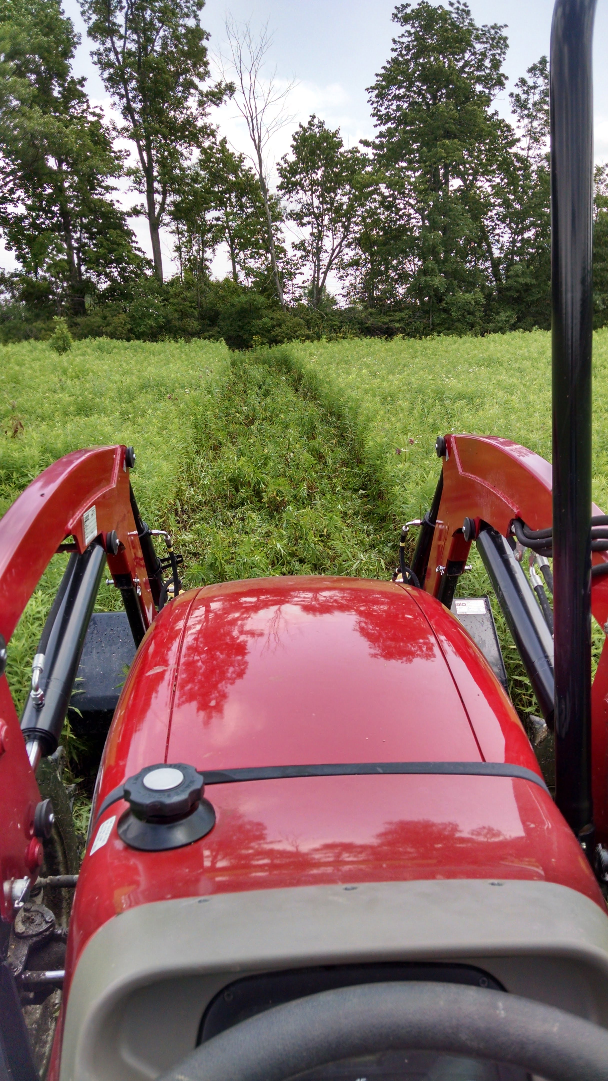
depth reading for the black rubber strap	98.7 cm
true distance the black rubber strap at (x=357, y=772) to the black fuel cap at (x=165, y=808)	23.4 cm
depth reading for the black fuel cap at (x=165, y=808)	87.9 cm
